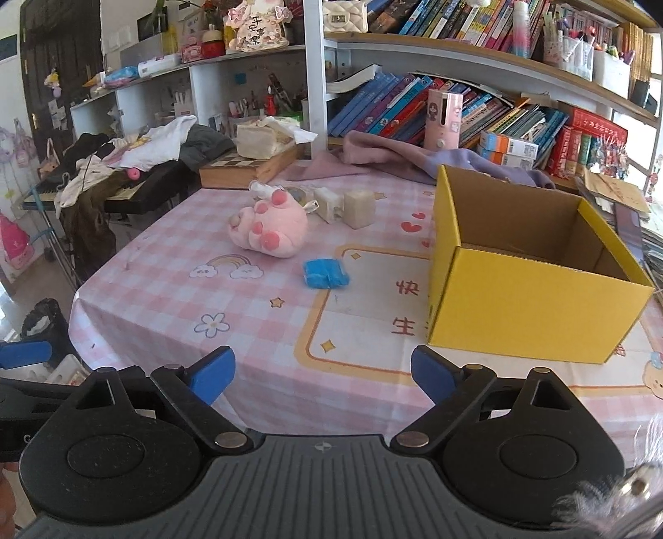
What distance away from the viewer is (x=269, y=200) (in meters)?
0.43

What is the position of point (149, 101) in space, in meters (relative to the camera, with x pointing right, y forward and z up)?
(-0.723, 1.016, 0.738)

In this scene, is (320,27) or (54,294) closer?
(320,27)

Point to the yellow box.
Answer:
(534, 290)

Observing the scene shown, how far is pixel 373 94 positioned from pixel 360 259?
53.6 centimetres

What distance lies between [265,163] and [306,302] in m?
0.39

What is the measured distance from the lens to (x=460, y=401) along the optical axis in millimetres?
68

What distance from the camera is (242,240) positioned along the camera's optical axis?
0.40 meters

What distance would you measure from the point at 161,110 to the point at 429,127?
3.666 ft

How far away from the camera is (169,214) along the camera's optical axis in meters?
0.56

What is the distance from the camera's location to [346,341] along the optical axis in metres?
0.31

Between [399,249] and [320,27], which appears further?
[320,27]

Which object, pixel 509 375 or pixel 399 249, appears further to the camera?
pixel 399 249

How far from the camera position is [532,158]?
1.984 feet

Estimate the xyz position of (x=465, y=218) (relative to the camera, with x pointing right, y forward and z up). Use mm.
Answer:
(214, 418, 85)

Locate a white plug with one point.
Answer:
(327, 204)

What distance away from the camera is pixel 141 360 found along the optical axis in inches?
15.28

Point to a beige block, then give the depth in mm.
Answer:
(360, 202), 457 mm

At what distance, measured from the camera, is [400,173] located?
2.135 feet

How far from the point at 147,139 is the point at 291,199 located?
0.66 meters
